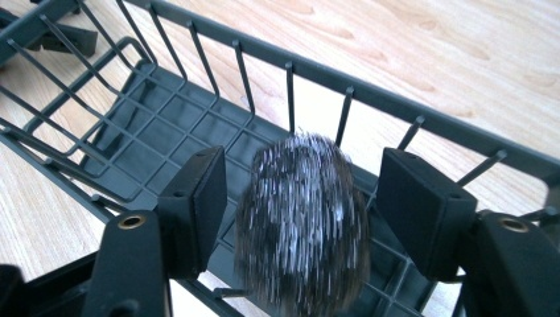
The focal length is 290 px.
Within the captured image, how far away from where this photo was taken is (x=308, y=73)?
116mm

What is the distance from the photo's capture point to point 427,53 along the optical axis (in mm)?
242

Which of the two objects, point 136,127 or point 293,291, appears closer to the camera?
point 293,291

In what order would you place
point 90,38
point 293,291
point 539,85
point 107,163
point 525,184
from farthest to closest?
1. point 90,38
2. point 539,85
3. point 525,184
4. point 107,163
5. point 293,291

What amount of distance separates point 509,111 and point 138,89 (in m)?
0.268

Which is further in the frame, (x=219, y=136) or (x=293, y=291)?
(x=219, y=136)

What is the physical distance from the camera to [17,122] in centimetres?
24.3

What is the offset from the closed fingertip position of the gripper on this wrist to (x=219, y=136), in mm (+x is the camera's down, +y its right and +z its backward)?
(-20, -46, -67)

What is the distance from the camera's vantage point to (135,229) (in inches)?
2.50

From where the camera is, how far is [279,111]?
0.745 feet

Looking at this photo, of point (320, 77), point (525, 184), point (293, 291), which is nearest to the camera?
point (293, 291)

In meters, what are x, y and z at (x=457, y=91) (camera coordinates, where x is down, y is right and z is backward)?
(-0.052, 0.139, -0.223)

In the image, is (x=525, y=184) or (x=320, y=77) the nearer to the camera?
(x=320, y=77)

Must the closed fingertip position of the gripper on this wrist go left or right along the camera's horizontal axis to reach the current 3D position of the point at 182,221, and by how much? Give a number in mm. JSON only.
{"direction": "left", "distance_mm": 32}

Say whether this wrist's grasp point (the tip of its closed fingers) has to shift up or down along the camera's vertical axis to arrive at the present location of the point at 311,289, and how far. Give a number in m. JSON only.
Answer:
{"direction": "down", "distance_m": 0.034}

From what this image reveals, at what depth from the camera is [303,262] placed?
8.9cm

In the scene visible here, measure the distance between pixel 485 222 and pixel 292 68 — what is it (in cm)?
8.4

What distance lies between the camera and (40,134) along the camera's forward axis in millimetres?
233

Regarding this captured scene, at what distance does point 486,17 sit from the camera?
0.255m

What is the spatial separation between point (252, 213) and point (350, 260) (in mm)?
36

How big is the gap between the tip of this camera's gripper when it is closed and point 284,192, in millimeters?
17

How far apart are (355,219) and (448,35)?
0.768 ft

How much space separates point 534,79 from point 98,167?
332mm

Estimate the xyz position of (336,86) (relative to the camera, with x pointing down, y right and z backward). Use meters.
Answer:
(-0.028, 0.022, -0.112)

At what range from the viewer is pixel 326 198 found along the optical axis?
0.096 metres

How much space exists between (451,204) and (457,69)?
0.213 metres

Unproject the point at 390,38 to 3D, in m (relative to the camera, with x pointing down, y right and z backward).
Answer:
(-0.105, 0.098, -0.252)
